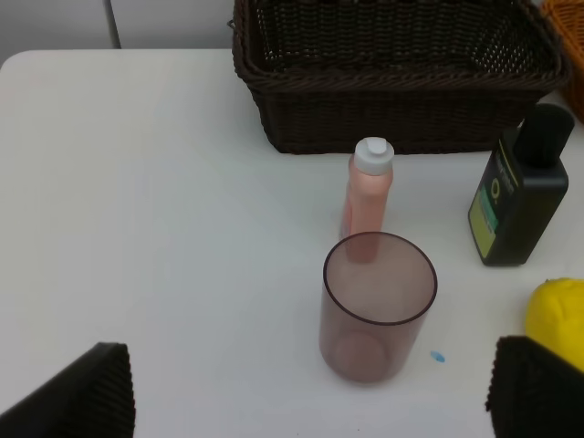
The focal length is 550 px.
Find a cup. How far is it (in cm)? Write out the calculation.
Pixel: (377, 306)
Edges: (322, 304), (427, 310)
Apparent size = √((427 − 322)² + (310 − 304)²) = 105 px
Actual size ≈ 6.5 cm
Distance = focal length × actual size ÷ apparent size = 550 × 6.5 ÷ 105 = 34.0 cm
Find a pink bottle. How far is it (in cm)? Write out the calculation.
Pixel: (369, 196)
Edges: (346, 186), (388, 191)
Apparent size = √((388 − 346)² + (191 − 186)²) = 42 px
Actual size ≈ 3.2 cm
Distance = focal length × actual size ÷ apparent size = 550 × 3.2 ÷ 42 = 41.9 cm
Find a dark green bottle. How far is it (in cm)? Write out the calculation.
Pixel: (517, 196)
Edges: (485, 167), (560, 204)
Apparent size = √((560 − 485)² + (204 − 167)²) = 84 px
Actual size ≈ 6.6 cm
Distance = focal length × actual size ÷ apparent size = 550 × 6.6 ÷ 84 = 43.2 cm
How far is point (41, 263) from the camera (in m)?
0.465
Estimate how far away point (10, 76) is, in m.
0.638
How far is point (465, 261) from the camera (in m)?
0.483
